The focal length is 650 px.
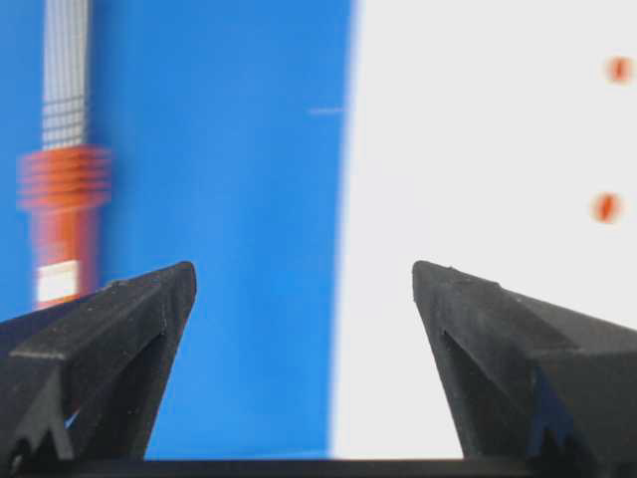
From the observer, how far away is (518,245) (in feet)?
0.969

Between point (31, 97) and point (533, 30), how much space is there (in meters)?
0.223

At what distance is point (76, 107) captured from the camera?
28.0cm

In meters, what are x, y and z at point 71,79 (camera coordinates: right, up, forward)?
(-0.105, 0.073, 0.279)

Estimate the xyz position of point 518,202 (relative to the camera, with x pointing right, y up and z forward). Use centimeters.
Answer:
(9.3, 2.1, 29.4)

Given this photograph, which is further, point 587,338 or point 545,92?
point 545,92

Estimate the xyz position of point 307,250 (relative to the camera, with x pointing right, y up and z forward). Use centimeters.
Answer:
(-0.3, -0.1, 28.9)

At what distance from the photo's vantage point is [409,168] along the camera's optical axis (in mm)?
291

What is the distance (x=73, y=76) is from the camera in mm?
279

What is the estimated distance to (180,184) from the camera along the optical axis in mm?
284

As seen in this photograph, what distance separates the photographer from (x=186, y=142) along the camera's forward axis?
28.4 centimetres

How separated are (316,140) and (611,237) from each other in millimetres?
142

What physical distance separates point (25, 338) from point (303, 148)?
205 millimetres

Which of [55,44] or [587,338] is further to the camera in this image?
[55,44]

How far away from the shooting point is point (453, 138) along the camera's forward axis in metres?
0.291

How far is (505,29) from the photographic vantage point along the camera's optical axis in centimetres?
29.0

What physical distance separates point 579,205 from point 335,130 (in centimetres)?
11.7

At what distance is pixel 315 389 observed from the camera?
292mm

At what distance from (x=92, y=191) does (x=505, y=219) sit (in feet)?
0.605

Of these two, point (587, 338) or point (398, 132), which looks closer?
point (587, 338)

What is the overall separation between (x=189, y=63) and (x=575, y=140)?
0.578ft
